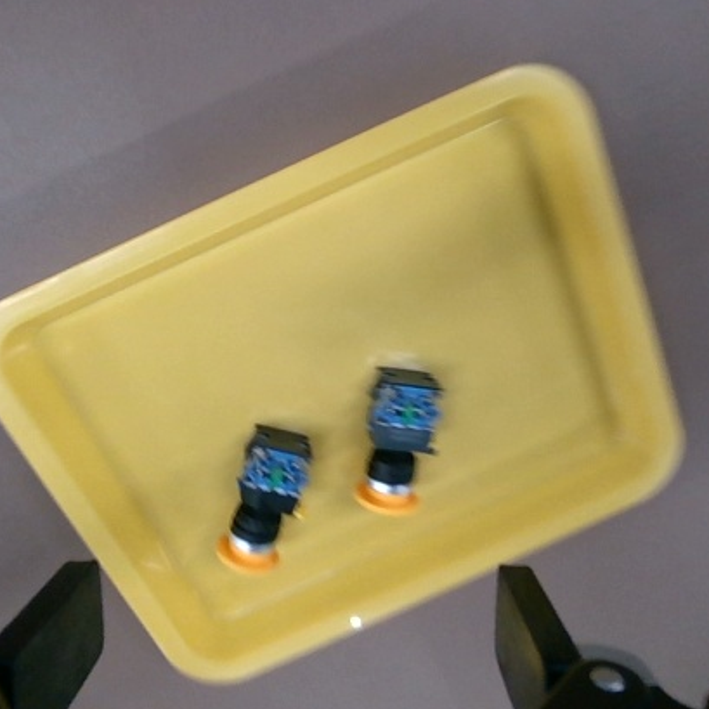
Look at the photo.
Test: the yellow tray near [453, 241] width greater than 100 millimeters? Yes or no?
Yes.

